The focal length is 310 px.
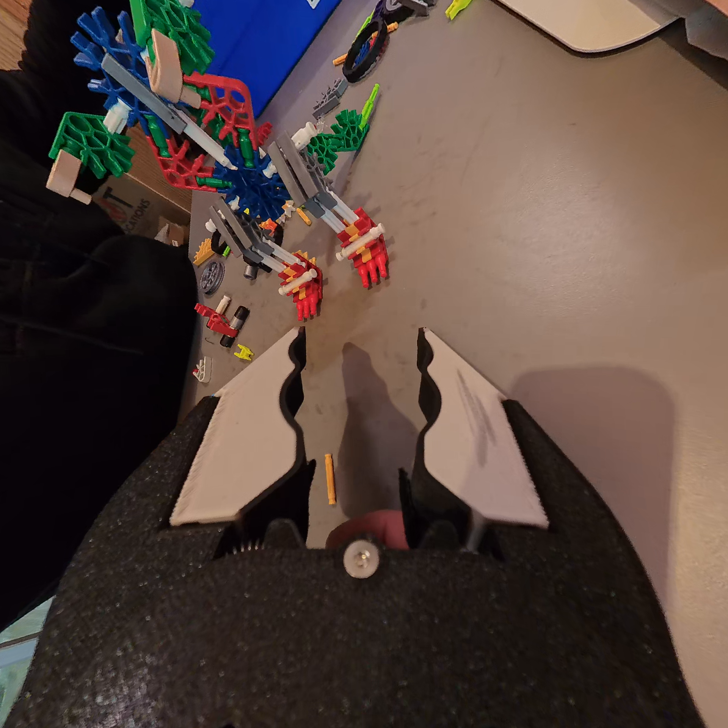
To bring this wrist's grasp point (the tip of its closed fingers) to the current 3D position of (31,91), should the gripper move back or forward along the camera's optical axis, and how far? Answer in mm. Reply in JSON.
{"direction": "forward", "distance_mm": 183}

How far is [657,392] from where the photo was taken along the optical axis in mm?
99

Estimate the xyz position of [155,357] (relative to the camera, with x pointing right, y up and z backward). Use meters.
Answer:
(-0.193, 0.006, -0.282)

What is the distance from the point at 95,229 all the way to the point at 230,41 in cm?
22.9

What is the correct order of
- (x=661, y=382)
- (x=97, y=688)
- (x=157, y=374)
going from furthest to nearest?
(x=157, y=374) > (x=661, y=382) > (x=97, y=688)

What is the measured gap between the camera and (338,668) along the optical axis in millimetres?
40

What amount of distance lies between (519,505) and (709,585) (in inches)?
2.79

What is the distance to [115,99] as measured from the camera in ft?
0.410

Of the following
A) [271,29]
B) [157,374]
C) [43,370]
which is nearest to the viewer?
[43,370]

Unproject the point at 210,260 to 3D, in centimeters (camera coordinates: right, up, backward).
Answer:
(-16.5, 11.2, -32.9)

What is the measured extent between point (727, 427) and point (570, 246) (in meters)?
0.079

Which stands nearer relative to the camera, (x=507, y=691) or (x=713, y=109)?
(x=507, y=691)

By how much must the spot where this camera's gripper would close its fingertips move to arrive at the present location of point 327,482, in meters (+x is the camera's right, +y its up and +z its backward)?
(-0.021, -0.081, -0.017)

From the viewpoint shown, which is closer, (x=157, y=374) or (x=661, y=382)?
(x=661, y=382)

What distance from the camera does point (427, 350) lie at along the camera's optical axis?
0.406 ft

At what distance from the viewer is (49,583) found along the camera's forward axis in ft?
0.727

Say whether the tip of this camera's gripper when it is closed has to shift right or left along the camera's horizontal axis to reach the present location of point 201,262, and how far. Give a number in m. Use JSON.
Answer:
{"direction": "left", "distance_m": 0.190}

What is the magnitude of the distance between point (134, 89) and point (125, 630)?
17.4cm

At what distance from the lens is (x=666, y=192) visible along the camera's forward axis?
11.0 cm

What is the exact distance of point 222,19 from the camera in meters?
0.287

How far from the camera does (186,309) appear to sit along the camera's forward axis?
0.331 metres

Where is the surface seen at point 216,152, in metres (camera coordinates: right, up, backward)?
(-0.070, 0.100, -0.144)

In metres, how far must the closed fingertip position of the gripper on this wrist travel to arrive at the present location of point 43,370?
0.236

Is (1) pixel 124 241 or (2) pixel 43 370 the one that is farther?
(1) pixel 124 241

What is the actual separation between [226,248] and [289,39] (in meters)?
0.225

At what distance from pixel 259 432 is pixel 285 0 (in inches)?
16.78

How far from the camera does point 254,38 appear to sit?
30.6cm
